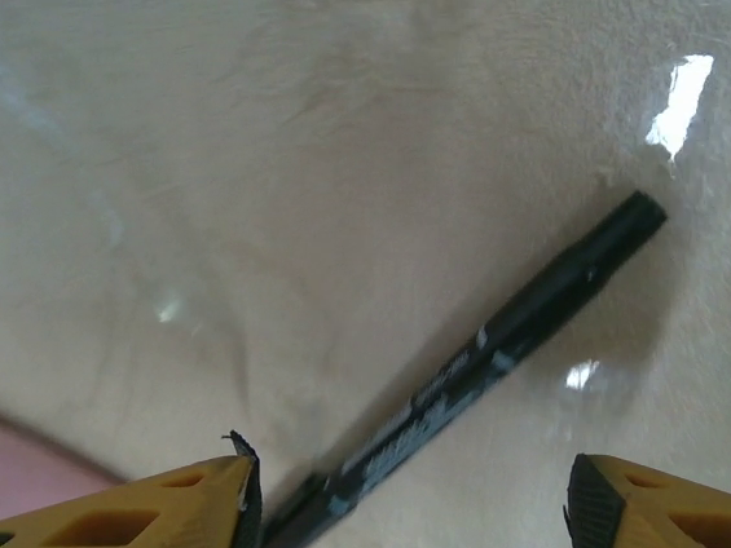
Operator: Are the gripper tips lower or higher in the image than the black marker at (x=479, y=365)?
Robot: lower
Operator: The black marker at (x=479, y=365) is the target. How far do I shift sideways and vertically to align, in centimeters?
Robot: right by 1.2; up by 1.9
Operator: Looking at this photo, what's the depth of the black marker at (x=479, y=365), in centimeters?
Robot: 9.4
